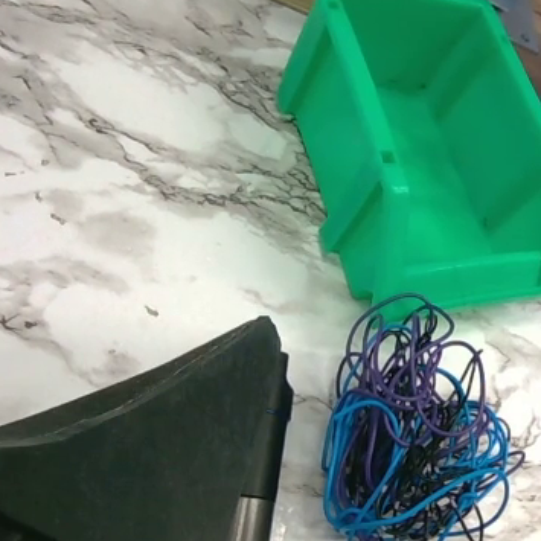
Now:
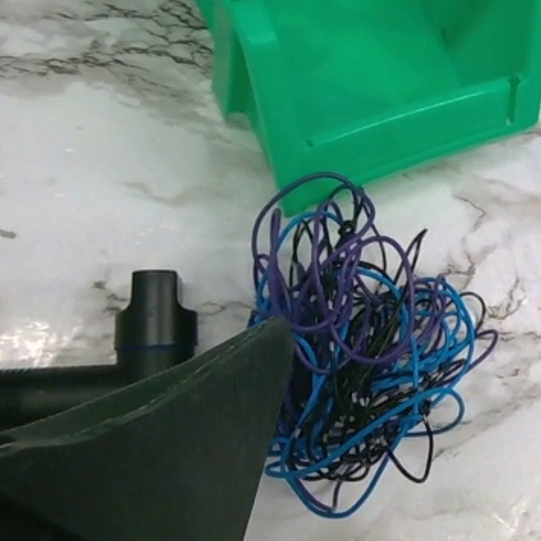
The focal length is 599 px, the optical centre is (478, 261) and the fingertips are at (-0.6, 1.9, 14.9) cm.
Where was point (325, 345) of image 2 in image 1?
[408, 422]
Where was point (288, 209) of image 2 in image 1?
[378, 320]
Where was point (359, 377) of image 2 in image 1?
[434, 449]
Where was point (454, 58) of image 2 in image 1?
[491, 239]
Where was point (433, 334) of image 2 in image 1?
[480, 438]
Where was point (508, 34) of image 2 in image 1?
out of view
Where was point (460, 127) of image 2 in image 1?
[505, 282]
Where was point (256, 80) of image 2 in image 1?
[387, 217]
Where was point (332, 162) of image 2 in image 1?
[416, 289]
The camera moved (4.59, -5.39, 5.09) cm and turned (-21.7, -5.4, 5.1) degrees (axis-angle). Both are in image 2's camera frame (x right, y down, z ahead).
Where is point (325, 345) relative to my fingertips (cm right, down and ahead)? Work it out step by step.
Same point in image 1: (408, 422)
Lens distortion: small
Without the rotation = (408, 422) rotated by (21.7, 5.4, -5.1) degrees = (471, 194)
Parallax in y = 194 - 345 = -151 px
Pixels from centre = 194 - 261 = -67 px
Depth = (focal length * move down - pixels from centre * move ahead) / parallax = (599 * (-5.39) - (-67) * 5.09) / (-151) = (-3228.61 - (-341.03)) / (-151) = -2887.58 / (-151) = 19.1 cm
Right of the camera = (x - centre x) * depth / focal length = (325 - 478) * 19.1 / 599 = -4.9 cm
Down from the camera = (y - centre y) * depth / focal length = (345 - 261) * 19.1 / 599 = 2.7 cm
Offset = (right, down, depth) - fingertips = (-4.9, 2.7, 19.1) - (-0.6, 1.9, 14.9) = (-4.3, 0.8, 4.2) cm
If I closed now, would that point be between the fingertips? no
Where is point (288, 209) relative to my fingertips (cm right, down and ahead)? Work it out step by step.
Same point in image 1: (378, 320)
Lens distortion: small
Without the rotation = (378, 320) rotated by (21.7, 5.4, -5.1) degrees = (429, 96)
Parallax in x = 429 - 288 = 141 px
Pixels from centre = 429 - 478 = -49 px
Depth = (focal length * move right - pixels from centre * move ahead) / parallax = (599 * 4.59 - (-49) * 5.09) / 141 = (2749.41 - (-249.41)) / 141 = 2998.82 / 141 = 21.3 cm
Right of the camera = (x - centre x) * depth / focal length = (288 - 478) * 21.3 / 599 = -6.8 cm
Down from the camera = (y - centre y) * depth / focal length = (209 - 261) * 21.3 / 599 = -1.8 cm
Offset = (right, down, depth) - fingertips = (-6.8, -1.8, 21.3) - (-0.6, 1.9, 14.9) = (-6.2, -3.7, 6.4) cm
If I closed now, would that point be between the fingertips? no
